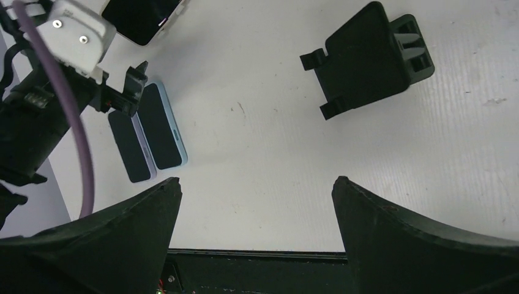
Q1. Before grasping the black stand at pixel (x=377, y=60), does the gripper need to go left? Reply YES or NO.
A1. NO

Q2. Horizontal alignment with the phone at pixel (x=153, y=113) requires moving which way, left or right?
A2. Left

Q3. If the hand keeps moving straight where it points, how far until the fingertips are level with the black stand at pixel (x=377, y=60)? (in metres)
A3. 0.102 metres

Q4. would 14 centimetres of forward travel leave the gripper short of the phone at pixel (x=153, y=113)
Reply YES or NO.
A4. YES

